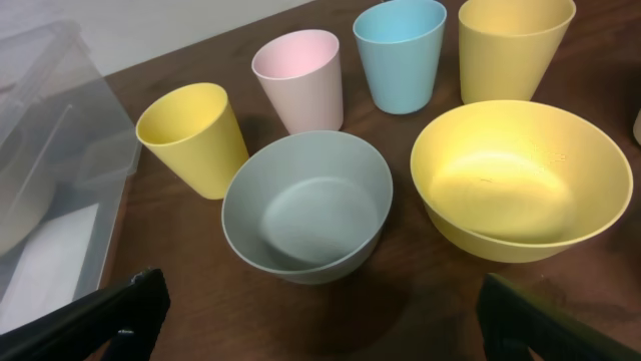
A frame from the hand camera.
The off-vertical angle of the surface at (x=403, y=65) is 9°.
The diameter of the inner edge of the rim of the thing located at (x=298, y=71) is 6.9 cm.
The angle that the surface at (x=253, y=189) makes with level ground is 78°.
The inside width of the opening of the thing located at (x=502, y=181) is 11.3 cm.
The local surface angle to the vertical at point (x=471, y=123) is 13°.
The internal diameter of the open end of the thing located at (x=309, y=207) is 11.1 cm.
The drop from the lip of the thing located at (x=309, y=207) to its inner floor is 4.5 cm.
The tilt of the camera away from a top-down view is 42°.
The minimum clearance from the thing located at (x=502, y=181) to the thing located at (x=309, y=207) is 1.4 cm.
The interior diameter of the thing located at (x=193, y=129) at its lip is 6.8 cm.
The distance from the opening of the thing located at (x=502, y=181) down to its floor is 4.5 cm.
